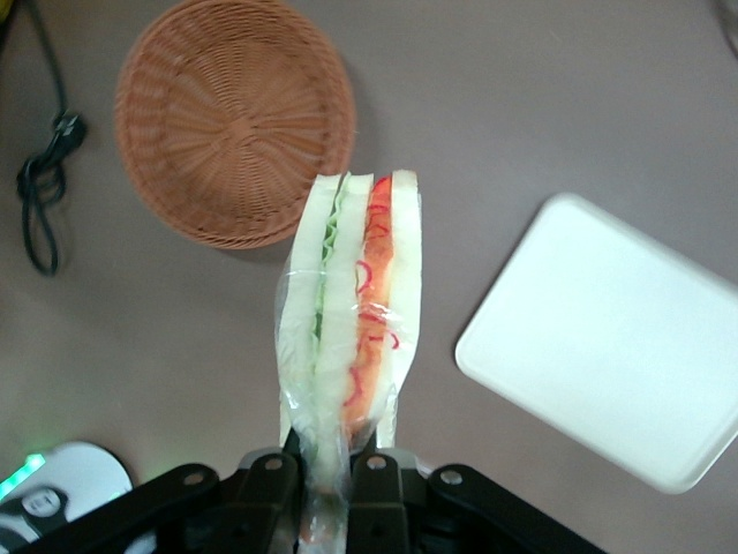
Input: How far is the reddish-brown basket @ (233, 118) from me, looking through this camera in m? No need to be exact.
Output: 0.57 m.
Input: How far is the spot at pixel (50, 248) from me, looking through this camera in m? No need to be exact.
Output: 0.63 m.
Input: How far is the spot at pixel (595, 366) from me, looking through this camera in m? No need to be exact.
Output: 0.59 m.
Input: How far is the spot at pixel (120, 140) from me, looking through this camera in m? No need to be exact.
Output: 0.54 m.
Input: How far is the spot at pixel (661, 192) from me, looking through this camera in m? No need to be exact.
Output: 0.55 m.
Input: How far is the spot at pixel (129, 260) from me, looking through this camera in m? No need to be exact.
Output: 0.62 m.
Input: what's the real distance the reddish-brown basket @ (233, 118) to the spot at pixel (38, 49)
[m] No need to be exact.
Output: 0.28 m.
